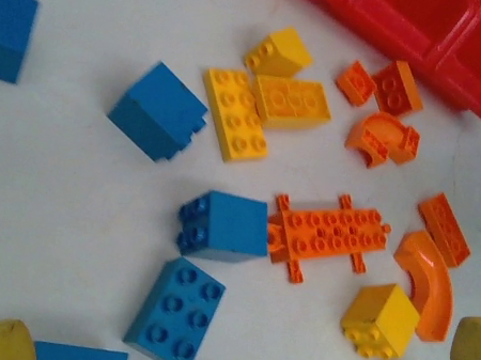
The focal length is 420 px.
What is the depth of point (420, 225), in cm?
37.9
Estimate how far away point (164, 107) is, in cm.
22.3
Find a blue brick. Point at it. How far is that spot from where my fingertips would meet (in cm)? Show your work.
Where the fingertips would meet: pixel (241, 340), depth ~ 9.4 cm
Blue brick: pixel (168, 329), depth ~ 19.9 cm
Ahead = object depth - fingertip depth = 19.9 - 9.4 = 10.5 cm
Right of the fingertips ~ -3.3 cm
Down from the fingertips ~ 3.4 cm
Straight-line distance = sqrt(ahead**2 + right**2 + down**2) = sqrt(10.5**2 + (-3.3)**2 + 3.4**2) = 11.5 cm
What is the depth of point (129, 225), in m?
0.227
